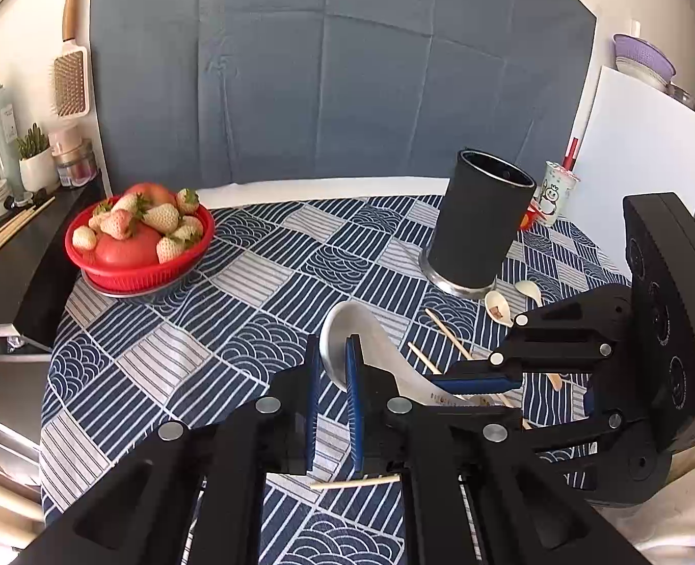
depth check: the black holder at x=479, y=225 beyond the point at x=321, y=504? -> Yes
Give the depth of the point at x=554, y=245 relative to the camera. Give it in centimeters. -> 54 centimeters
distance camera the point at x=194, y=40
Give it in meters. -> 0.32 meters
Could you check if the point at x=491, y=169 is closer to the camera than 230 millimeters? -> No
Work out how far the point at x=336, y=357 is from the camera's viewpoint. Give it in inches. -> 5 inches
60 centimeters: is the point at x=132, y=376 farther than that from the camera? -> No
